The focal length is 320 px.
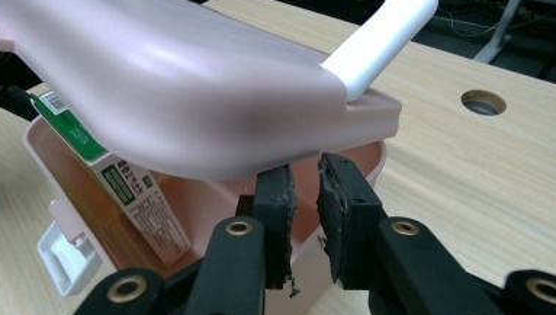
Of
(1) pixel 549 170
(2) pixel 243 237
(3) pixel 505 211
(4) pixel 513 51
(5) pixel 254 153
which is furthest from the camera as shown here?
(4) pixel 513 51

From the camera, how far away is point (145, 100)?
0.074 meters

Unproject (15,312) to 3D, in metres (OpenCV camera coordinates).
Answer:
(-0.222, 0.132, 0.263)

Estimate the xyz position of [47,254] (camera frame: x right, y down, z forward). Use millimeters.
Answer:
(-132, 56, 178)

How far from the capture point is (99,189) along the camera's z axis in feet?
0.889

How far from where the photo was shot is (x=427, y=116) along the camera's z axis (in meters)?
0.378

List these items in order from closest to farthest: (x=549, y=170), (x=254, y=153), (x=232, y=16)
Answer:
(x=254, y=153) < (x=549, y=170) < (x=232, y=16)

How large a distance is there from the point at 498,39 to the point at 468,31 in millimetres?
224

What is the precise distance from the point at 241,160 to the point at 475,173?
31.5cm

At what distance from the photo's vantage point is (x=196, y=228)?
0.986ft

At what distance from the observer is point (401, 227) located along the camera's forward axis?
0.070 m

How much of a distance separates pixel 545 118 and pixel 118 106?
44.8 cm

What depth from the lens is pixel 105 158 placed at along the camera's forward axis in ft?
0.580

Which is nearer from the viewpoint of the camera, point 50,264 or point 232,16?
point 50,264

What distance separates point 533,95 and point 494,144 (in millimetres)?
112

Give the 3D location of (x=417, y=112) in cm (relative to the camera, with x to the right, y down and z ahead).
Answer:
(16.9, -5.5, 38.4)

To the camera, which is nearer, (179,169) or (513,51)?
(179,169)

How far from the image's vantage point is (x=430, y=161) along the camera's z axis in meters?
0.333

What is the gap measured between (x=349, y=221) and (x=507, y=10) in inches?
67.81

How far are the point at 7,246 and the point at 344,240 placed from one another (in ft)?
1.215

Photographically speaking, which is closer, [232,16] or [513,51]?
[232,16]

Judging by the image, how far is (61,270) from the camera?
172 millimetres

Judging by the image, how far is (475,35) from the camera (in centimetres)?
159.6
